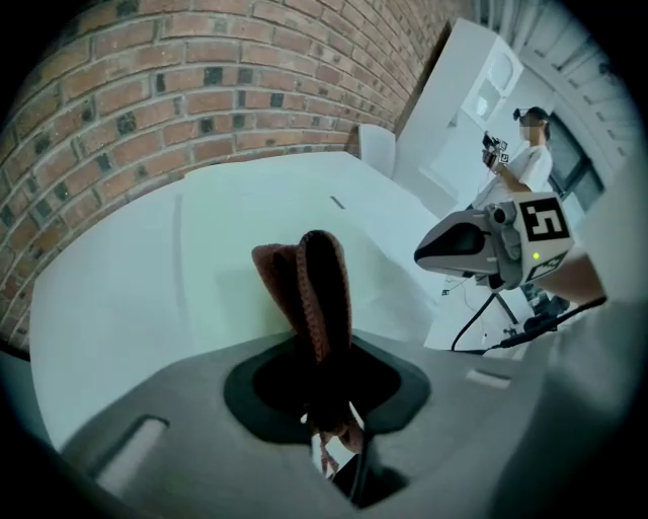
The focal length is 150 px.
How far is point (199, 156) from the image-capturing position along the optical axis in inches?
11.06

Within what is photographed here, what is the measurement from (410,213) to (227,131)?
0.584 metres

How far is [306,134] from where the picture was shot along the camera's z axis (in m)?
0.469

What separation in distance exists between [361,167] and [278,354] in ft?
2.221

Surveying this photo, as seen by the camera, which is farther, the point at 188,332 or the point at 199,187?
the point at 199,187

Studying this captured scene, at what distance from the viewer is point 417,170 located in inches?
34.73

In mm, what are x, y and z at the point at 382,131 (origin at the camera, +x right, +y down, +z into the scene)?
(334, -720, 693)

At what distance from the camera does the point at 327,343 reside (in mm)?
80

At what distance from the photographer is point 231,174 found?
8.82 inches

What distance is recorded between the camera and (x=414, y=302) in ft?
0.806

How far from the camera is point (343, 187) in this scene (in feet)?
1.372

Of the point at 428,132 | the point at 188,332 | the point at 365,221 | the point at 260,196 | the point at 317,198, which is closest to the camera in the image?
the point at 188,332

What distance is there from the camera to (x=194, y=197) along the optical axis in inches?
6.91

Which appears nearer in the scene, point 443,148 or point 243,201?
point 243,201

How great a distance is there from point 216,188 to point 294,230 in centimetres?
14.8

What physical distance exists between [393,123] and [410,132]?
0.430ft

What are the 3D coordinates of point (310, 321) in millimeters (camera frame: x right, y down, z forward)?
(-7, 34, 78)

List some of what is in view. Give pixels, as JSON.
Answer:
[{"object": "cloth", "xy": [311, 282]}, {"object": "board", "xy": [243, 234]}]
